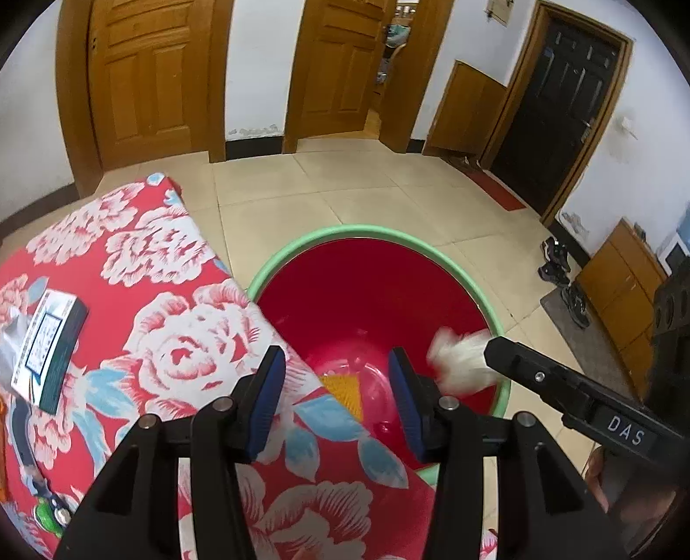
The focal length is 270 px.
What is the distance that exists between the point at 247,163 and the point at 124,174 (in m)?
0.827

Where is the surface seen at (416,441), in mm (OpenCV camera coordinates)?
(22, 50, 70)

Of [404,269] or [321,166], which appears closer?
[404,269]

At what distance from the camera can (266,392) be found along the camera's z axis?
0.090m

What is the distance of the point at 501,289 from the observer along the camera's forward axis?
1099mm

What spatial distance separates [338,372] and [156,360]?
326 mm

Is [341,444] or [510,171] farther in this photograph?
[510,171]

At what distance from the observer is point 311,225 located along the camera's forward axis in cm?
110.7

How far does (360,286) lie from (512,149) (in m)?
2.587

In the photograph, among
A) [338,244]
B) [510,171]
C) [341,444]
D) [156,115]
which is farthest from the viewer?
[510,171]

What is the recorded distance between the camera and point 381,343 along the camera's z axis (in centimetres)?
41.8

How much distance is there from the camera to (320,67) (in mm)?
1379

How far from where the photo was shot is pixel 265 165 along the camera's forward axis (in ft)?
4.566

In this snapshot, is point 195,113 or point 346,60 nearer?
point 195,113

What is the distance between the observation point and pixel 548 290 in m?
1.198

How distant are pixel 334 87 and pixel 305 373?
6.695 ft

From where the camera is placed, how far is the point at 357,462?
0.391 ft

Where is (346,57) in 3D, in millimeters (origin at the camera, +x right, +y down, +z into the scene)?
(19, -1581, 1425)

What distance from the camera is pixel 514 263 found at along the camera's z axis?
4.152 feet

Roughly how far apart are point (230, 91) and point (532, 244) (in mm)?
2062

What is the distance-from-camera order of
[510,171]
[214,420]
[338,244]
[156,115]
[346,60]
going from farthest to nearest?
[510,171], [346,60], [156,115], [338,244], [214,420]

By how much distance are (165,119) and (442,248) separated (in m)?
1.749

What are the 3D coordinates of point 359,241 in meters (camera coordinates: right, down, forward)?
(0.015, -0.041, 0.282)
